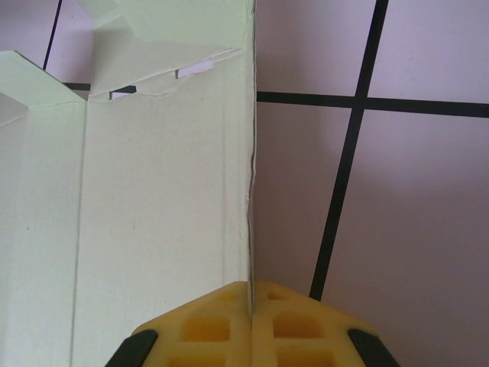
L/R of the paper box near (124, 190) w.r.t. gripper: left
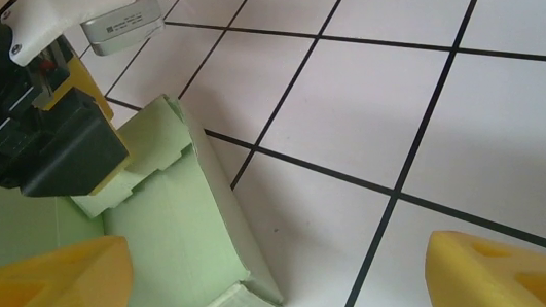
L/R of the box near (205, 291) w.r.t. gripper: left
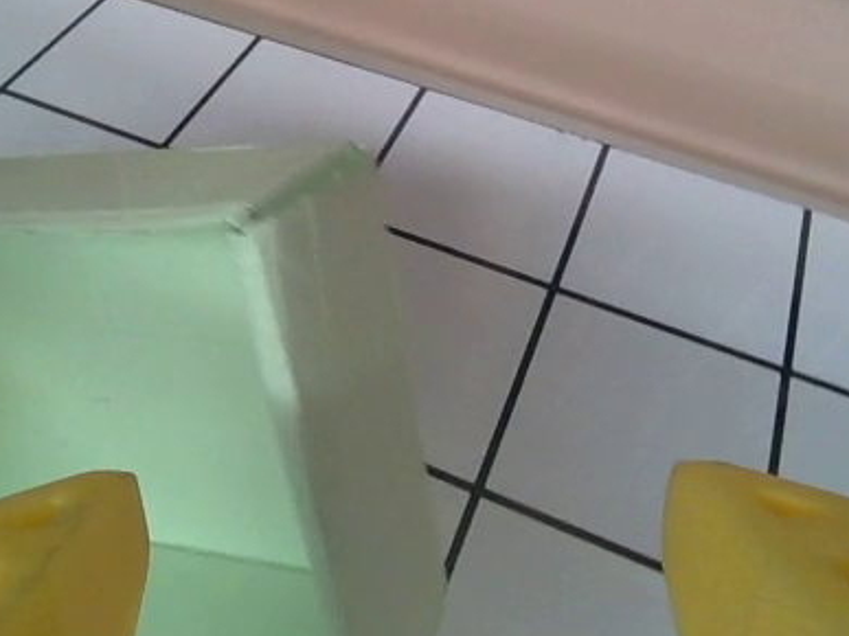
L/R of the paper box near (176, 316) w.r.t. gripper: left
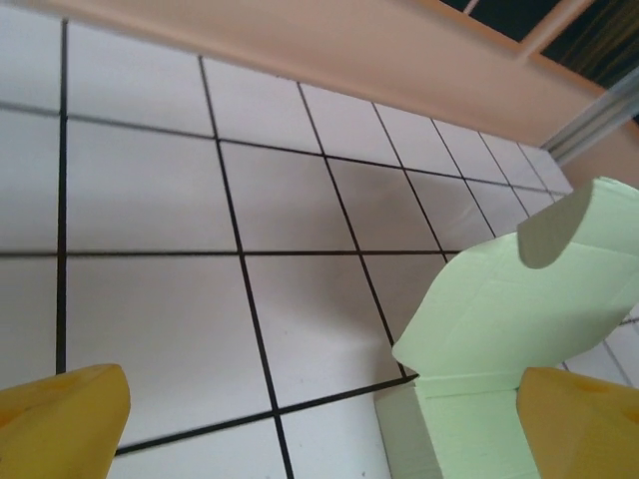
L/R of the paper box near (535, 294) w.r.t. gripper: right
